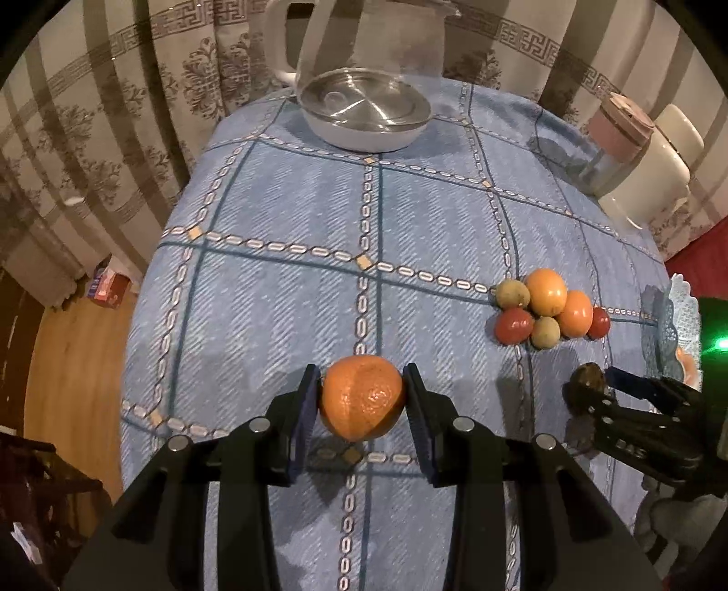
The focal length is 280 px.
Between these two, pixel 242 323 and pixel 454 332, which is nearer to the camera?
pixel 242 323

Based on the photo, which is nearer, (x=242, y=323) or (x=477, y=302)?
(x=242, y=323)

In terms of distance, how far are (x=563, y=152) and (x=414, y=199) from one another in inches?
13.36

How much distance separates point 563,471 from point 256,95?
52.9 centimetres

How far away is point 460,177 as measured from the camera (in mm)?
261

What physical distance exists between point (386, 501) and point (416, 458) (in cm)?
3.4

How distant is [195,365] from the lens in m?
0.148

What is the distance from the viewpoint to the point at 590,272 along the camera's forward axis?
0.236m

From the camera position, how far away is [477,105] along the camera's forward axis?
31.1 centimetres

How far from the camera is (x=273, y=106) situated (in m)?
0.279

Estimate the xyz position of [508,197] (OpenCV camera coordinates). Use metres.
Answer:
(0.158, -0.110, 0.258)

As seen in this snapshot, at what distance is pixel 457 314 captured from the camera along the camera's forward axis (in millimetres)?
197

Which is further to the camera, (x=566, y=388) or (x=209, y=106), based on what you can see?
(x=209, y=106)

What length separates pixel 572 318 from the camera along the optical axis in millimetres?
186

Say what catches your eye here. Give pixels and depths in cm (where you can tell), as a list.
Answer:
- blue checked tablecloth (281, 318): 17.1 cm
- pink-lidded jar (614, 132)
- glass kettle (369, 77)
- white pot (654, 173)

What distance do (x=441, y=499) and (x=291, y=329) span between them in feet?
0.488

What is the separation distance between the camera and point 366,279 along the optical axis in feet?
0.634

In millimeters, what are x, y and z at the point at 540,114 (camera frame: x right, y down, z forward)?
(286, -297, 305)
